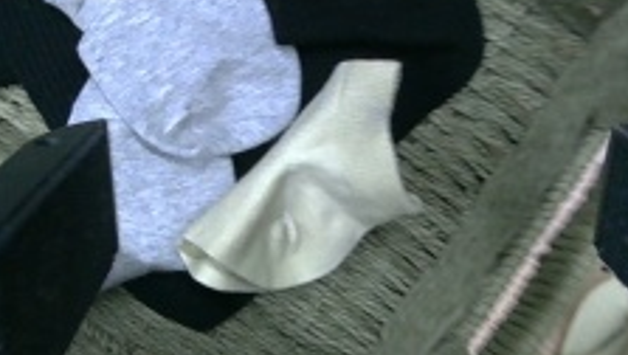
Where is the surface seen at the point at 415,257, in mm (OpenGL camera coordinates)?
(41, -32, -254)

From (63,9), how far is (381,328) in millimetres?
180

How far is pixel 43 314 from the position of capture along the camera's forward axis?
74 mm

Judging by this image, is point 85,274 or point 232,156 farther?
point 232,156

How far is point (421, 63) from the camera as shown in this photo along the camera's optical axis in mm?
243

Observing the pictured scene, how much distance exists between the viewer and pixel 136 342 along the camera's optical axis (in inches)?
10.13

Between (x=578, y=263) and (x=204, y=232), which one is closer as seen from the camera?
(x=578, y=263)

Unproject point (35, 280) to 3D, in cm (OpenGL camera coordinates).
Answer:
(-3.2, -1.2, -7.2)

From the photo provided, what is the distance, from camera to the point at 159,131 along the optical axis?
22.8 cm

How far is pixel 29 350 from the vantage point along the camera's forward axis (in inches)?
2.81

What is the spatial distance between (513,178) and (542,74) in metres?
0.054

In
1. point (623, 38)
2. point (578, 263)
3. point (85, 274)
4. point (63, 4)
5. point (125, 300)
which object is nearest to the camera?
point (85, 274)

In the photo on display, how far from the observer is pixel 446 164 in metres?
0.253

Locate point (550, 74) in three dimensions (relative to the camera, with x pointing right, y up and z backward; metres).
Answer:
(0.098, 0.043, -0.251)

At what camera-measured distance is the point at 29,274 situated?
0.070 metres

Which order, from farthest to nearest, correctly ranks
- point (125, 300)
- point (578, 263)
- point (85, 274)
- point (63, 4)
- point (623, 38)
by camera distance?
point (125, 300) > point (63, 4) > point (623, 38) > point (578, 263) > point (85, 274)

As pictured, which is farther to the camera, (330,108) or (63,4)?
(63,4)

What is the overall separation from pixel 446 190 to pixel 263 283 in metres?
0.084

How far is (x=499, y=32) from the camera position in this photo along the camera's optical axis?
25.1 cm

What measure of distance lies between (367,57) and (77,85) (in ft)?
0.387

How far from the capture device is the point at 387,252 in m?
0.255

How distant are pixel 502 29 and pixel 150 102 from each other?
146 mm

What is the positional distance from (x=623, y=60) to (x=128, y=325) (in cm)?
21.0
